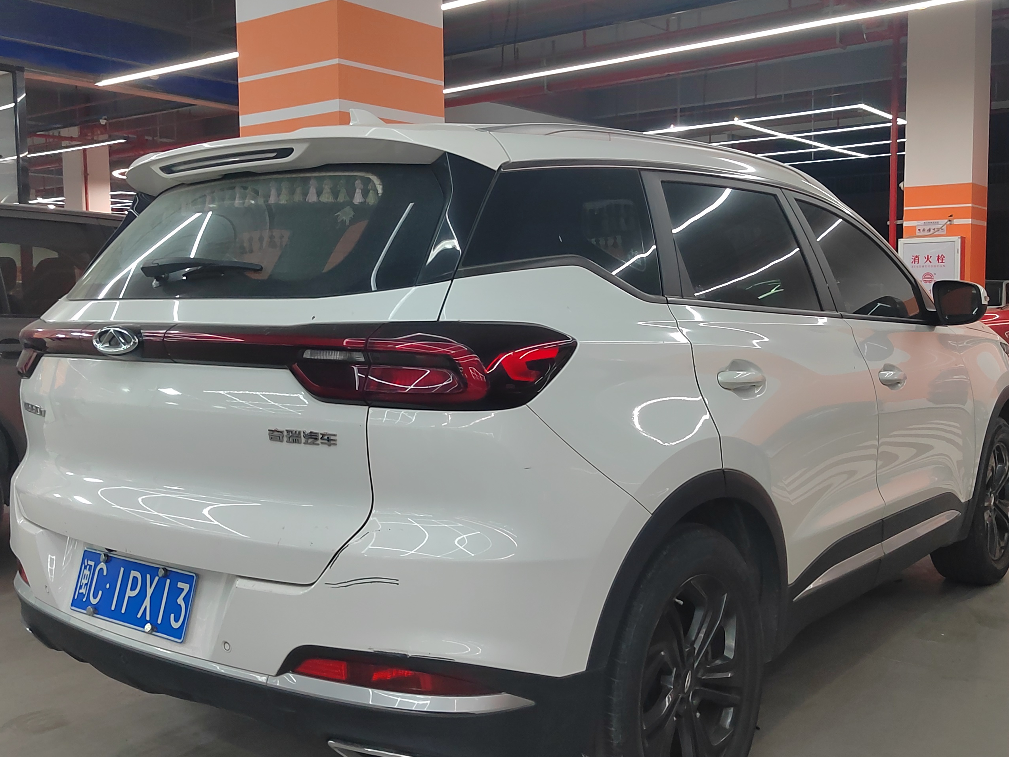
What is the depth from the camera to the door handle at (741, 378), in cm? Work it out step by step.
Edges: (717, 372), (765, 381)
True span parallel to the image plane ≈ 11.6 cm
Span in pixels = sqrt((765 - 717)^2 + (381 - 372)^2) = 49 px
Focal length ≈ 1030 px
Distance = focal length * true span / span in pixels = 1030 * 11.6 / 49 = 243.8 cm
